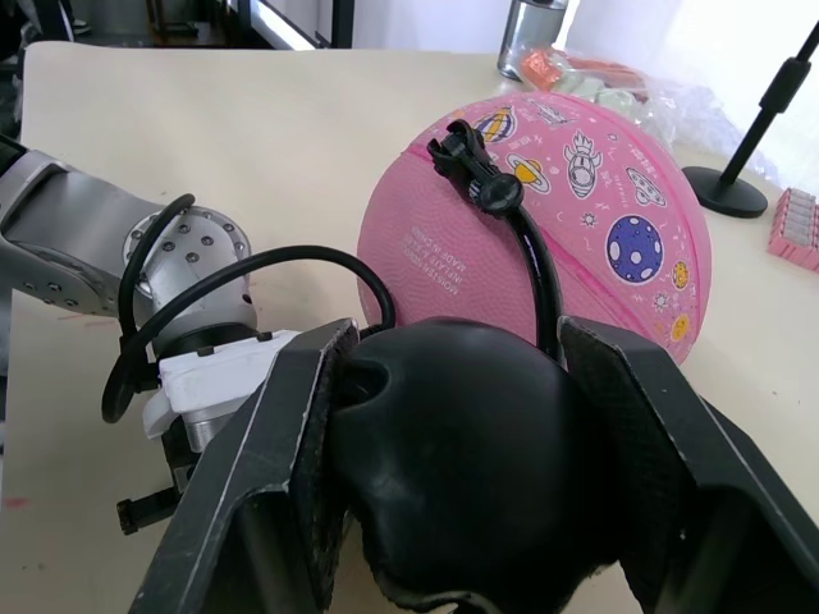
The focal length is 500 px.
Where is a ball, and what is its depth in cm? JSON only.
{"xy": [612, 205], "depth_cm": 18.2}
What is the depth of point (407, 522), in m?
0.06
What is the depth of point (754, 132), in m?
0.52
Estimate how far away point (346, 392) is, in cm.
7.8
